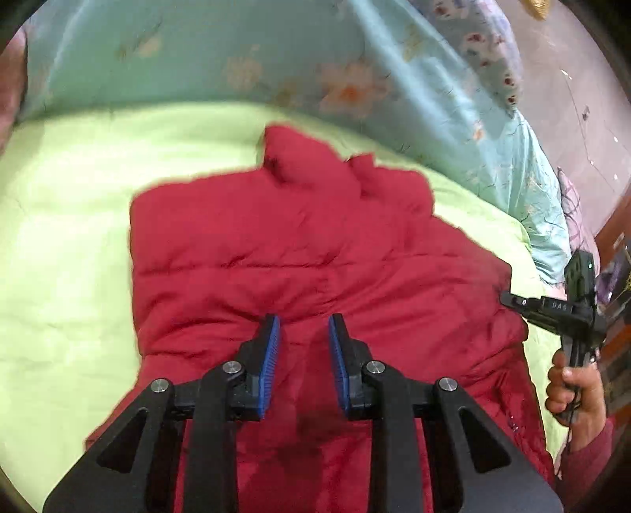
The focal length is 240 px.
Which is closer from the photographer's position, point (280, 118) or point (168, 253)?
point (168, 253)

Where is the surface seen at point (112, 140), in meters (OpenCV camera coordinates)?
(-0.241, -0.148, 0.209)

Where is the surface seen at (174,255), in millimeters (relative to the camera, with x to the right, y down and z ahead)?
(-80, -1, 137)

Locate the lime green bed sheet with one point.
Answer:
(67,245)

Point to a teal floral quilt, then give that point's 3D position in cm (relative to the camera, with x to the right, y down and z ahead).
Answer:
(237,59), at (-8.4, -25.1, 22.5)

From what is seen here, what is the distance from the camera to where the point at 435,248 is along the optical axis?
21.5cm

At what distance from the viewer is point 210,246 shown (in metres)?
0.147

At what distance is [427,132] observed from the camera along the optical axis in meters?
0.346

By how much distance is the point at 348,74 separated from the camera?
260 mm

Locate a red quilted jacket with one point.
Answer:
(316, 253)

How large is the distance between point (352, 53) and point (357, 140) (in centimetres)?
14.7

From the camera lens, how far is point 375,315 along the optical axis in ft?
0.515

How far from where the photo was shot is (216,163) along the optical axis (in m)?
0.257

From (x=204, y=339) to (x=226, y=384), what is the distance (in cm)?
5.8

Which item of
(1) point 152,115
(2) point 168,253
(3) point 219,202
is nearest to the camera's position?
(2) point 168,253

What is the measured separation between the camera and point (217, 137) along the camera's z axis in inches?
10.55

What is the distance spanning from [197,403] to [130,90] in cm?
37.5

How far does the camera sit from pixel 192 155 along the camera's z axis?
248 millimetres

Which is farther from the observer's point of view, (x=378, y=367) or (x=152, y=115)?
(x=152, y=115)

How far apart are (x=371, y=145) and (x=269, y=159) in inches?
8.16
